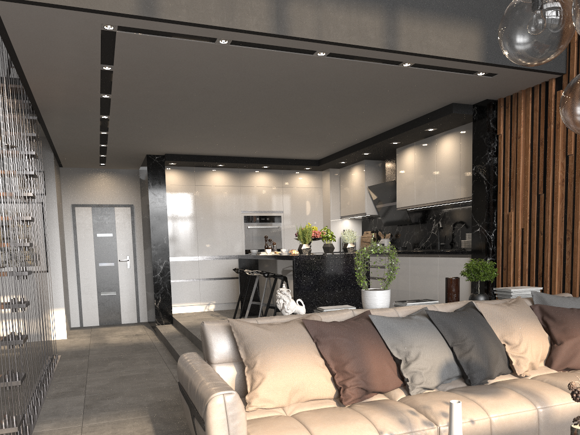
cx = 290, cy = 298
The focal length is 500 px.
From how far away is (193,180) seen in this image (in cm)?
783

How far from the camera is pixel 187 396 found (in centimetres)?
260

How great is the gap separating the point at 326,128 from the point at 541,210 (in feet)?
8.68

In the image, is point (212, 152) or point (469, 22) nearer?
point (469, 22)

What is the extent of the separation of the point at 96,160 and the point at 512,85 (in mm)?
5868

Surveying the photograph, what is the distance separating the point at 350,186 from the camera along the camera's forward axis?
26.5 ft

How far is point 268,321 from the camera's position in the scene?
9.85 ft

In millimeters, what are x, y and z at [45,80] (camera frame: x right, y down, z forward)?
(-1998, -1779, 4043)

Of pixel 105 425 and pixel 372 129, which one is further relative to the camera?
pixel 372 129

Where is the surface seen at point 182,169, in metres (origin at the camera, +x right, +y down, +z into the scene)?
(-1.68, -2.01, 7.76)

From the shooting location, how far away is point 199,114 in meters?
5.19

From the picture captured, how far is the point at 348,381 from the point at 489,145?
11.3 ft

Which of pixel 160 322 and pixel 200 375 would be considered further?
pixel 160 322

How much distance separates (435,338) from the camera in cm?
303

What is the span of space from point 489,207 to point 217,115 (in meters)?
2.97

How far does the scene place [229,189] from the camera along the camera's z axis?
26.4ft

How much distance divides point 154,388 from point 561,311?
3360 millimetres

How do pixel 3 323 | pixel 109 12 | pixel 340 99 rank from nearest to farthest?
pixel 109 12 → pixel 340 99 → pixel 3 323

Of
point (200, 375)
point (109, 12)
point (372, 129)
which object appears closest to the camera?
point (200, 375)

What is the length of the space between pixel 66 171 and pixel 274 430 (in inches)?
290

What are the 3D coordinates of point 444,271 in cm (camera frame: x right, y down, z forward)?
(178, -31, 571)

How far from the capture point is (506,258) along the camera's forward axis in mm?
4966

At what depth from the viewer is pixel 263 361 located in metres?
2.66
